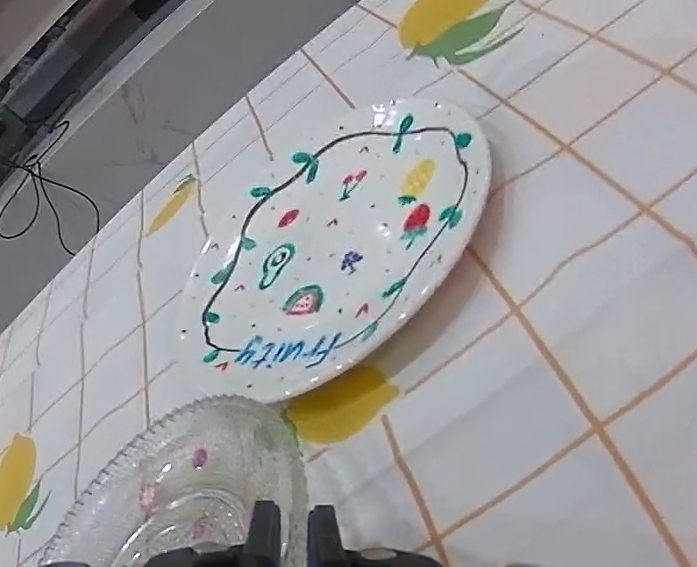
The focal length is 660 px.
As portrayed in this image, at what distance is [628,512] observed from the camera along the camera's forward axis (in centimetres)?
13.2

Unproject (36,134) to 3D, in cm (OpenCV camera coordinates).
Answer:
(-76.8, -39.2, 151.5)

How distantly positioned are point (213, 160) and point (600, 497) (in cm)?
32.2

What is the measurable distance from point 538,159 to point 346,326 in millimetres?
88

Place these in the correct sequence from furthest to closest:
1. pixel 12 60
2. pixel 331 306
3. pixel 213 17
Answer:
pixel 12 60, pixel 213 17, pixel 331 306

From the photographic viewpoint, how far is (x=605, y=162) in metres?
0.200

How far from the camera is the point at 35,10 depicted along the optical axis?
1.356 meters

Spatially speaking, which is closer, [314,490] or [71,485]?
[314,490]

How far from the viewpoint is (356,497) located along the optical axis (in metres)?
0.179

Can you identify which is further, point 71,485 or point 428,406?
point 71,485

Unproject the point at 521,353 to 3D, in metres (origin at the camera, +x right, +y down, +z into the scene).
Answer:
(0.047, 0.018, 0.177)

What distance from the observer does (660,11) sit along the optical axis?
23.1 centimetres

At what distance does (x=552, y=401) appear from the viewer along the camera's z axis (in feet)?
0.531

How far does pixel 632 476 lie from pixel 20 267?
1502 mm

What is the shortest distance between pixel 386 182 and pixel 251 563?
18.6 cm

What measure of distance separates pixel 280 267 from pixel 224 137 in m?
0.181

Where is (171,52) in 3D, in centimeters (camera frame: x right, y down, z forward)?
(-35.2, -48.2, 128.1)

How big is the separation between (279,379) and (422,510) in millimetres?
72

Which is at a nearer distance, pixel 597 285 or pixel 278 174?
pixel 597 285

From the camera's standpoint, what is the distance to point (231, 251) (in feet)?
0.958

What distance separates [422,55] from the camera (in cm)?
31.5

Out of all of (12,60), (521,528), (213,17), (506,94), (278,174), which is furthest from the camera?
(12,60)

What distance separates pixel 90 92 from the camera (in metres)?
1.484
